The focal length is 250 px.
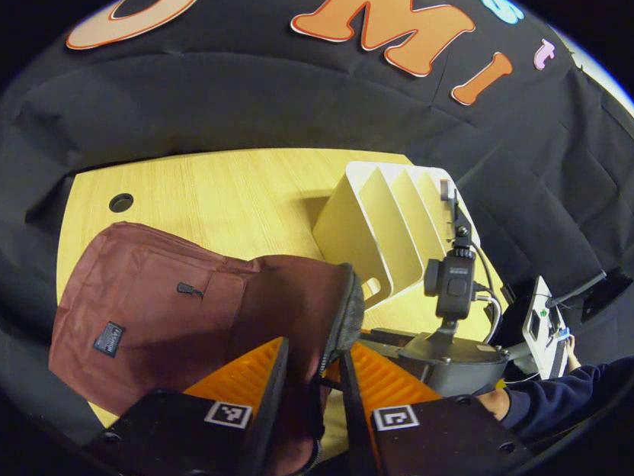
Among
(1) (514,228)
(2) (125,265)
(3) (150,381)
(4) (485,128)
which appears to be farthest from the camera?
(1) (514,228)

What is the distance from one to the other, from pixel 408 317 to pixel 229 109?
585 mm

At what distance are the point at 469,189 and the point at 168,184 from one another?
132.8cm

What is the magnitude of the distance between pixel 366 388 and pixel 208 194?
1.537 ft

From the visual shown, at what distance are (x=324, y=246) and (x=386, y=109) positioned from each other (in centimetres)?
43.9

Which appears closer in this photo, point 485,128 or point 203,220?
point 203,220

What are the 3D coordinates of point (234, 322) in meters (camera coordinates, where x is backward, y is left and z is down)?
(-0.267, 0.101, 0.116)

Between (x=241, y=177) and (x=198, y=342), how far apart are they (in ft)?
1.30

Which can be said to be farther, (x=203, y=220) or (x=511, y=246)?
(x=511, y=246)

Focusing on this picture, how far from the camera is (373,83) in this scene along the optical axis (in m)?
0.41

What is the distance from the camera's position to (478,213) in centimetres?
112.1

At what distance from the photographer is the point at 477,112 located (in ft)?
1.93

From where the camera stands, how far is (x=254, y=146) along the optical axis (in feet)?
1.81

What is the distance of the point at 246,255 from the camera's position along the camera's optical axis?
401mm

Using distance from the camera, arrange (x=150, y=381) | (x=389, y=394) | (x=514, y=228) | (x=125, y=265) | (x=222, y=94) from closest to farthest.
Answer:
(x=389, y=394) → (x=150, y=381) → (x=125, y=265) → (x=222, y=94) → (x=514, y=228)

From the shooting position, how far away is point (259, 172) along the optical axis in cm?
53.0

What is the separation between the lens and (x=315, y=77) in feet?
1.19

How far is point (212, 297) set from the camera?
0.896ft

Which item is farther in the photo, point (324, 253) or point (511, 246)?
point (511, 246)

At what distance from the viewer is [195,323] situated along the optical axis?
0.811 ft

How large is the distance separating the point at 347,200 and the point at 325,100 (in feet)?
0.92

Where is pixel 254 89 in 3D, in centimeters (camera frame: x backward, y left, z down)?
(-34.9, 11.0, -30.6)

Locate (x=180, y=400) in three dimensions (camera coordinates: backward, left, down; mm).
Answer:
(-57, 49, 65)
